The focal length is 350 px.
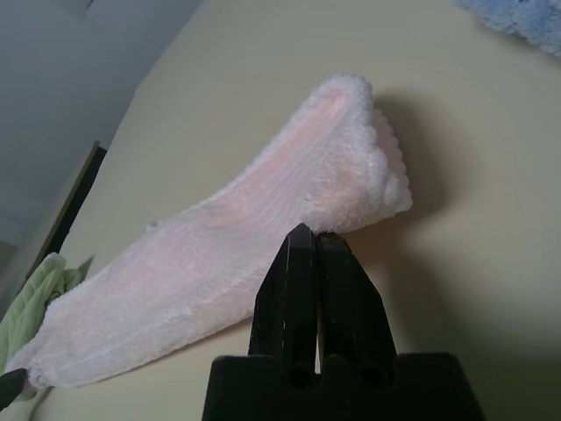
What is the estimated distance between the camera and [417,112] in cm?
16.2

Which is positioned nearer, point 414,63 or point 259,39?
point 414,63

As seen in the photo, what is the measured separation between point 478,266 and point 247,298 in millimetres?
93

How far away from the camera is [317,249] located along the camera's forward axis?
0.110 metres

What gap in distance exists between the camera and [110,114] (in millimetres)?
1579

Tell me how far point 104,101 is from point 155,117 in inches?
41.38

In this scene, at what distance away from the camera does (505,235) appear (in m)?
0.108

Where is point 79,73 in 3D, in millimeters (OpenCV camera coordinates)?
(-815, -567, 1420)

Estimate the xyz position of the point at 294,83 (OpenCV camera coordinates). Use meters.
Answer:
(0.016, -0.101, 0.275)

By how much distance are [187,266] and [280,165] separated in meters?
0.081

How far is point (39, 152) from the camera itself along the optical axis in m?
1.714

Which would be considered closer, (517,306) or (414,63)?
(517,306)

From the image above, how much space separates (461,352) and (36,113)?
6.271 ft

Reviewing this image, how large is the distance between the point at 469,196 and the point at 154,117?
66.6cm

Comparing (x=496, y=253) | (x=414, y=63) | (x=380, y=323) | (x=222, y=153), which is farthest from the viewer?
(x=222, y=153)

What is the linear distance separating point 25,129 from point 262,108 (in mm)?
1786

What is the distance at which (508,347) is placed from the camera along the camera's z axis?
0.308 ft

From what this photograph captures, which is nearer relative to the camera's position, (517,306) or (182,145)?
(517,306)

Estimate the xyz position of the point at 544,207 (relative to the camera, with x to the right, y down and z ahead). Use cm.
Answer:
(8.2, -0.1, 10.4)

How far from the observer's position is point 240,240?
0.593 feet

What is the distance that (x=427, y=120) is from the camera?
0.511 ft

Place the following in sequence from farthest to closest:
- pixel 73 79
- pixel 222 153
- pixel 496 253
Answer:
pixel 73 79 > pixel 222 153 > pixel 496 253

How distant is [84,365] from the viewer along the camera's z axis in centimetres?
26.7
